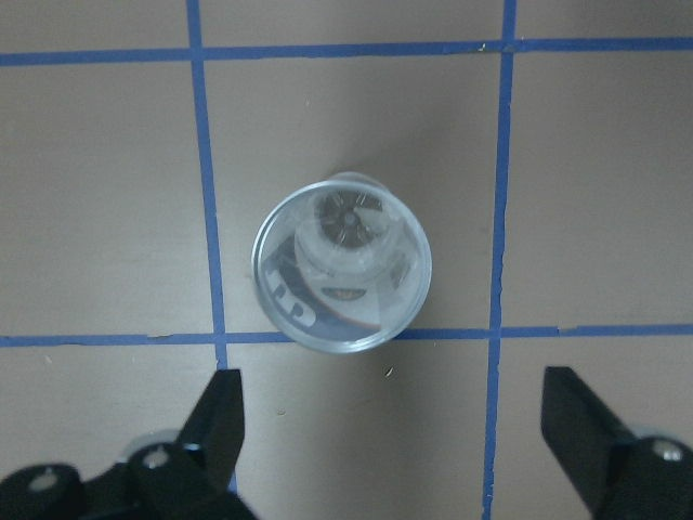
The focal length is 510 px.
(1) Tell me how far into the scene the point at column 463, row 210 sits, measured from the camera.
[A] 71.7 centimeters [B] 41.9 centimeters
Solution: [B] 41.9 centimeters
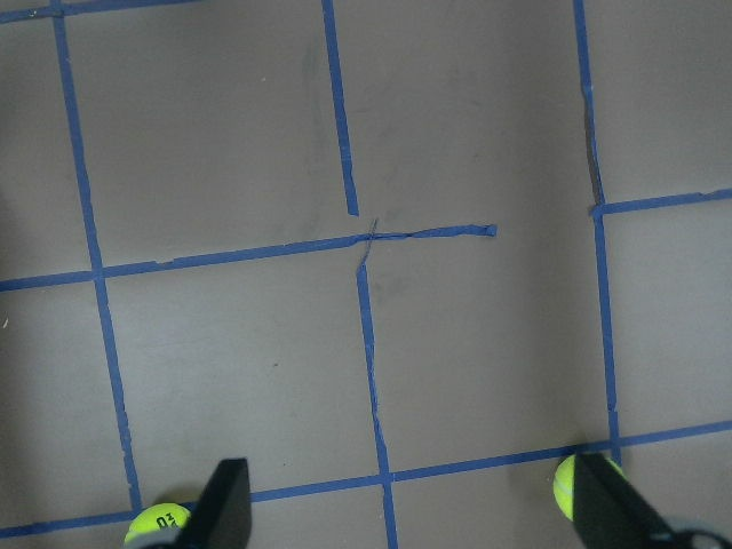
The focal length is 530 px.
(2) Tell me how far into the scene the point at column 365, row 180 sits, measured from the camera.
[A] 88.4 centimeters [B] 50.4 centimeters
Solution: [B] 50.4 centimeters
